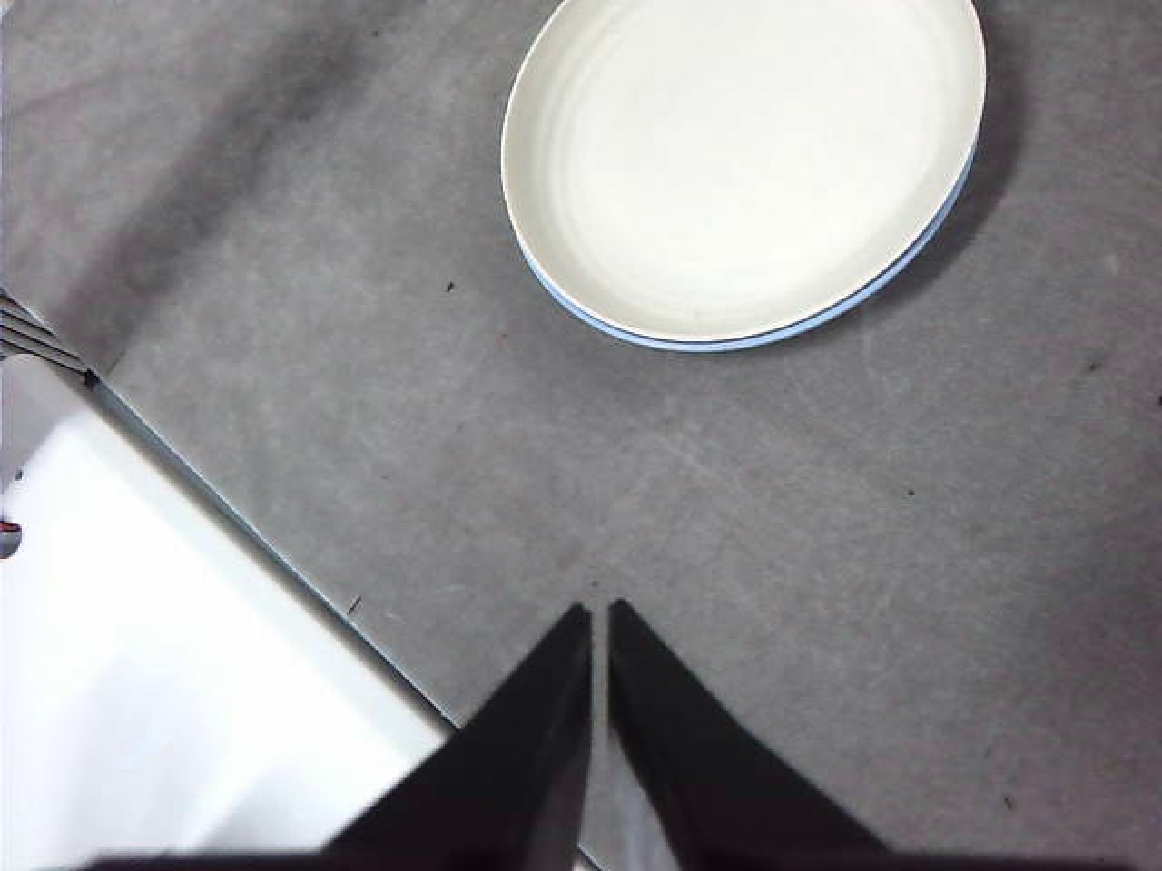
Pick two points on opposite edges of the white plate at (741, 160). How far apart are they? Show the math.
Physical span ≈ 19.4 cm
Edges: (502, 176), (966, 176)
Apparent span = 966 − 502 = 464 px
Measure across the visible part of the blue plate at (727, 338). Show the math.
Physical span ≈ 19.4 cm
Edges: (502, 176), (966, 176)
Apparent span = 966 − 502 = 464 px
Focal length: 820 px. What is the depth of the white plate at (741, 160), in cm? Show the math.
Depth = focal length × physical span ÷ apparent span = 820 × 19.4 ÷ 464 = 34.3 cm
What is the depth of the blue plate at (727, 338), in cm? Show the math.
Depth = focal length × physical span ÷ apparent span = 820 × 19.4 ÷ 464 = 34.3 cm
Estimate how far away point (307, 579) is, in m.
0.380
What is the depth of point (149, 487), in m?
0.425
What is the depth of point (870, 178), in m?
0.336
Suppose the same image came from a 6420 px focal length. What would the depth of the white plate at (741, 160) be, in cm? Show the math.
Depth = focal length × physical span ÷ apparent span = 6420 × 19.4 ÷ 464 = 268.4 cm
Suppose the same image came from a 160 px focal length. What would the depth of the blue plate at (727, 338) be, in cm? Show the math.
Depth = focal length × physical span ÷ apparent span = 160 × 19.4 ÷ 464 = 6.7 cm
